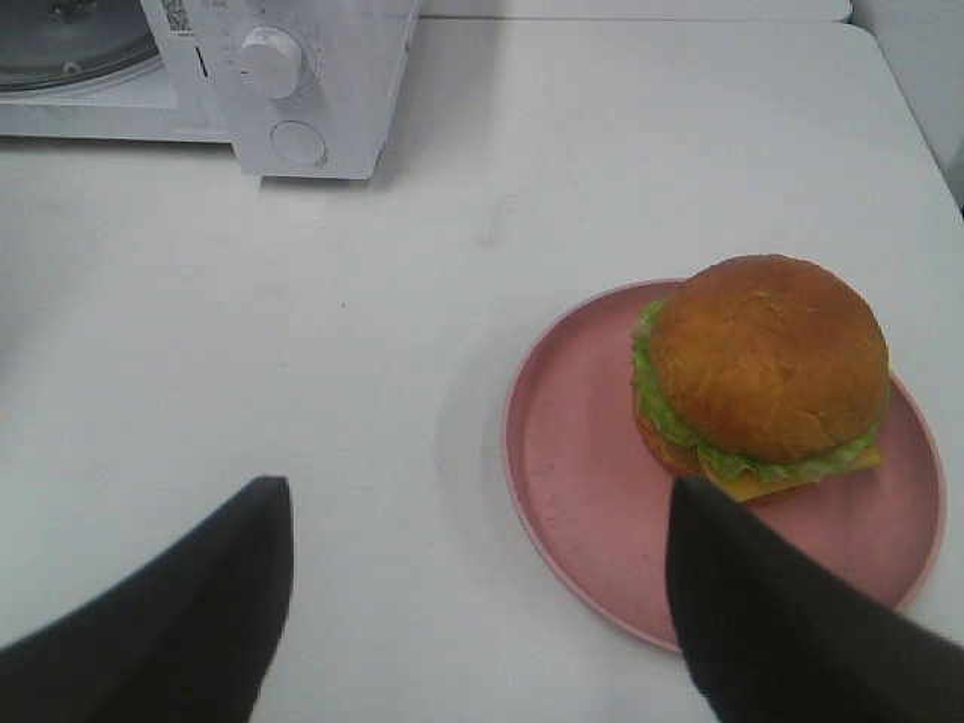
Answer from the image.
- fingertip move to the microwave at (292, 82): 4.1 inches to the left, 2.0 inches up, 14.6 inches forward
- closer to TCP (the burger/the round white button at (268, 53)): the burger
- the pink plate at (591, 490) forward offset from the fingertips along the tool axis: 8.5 inches
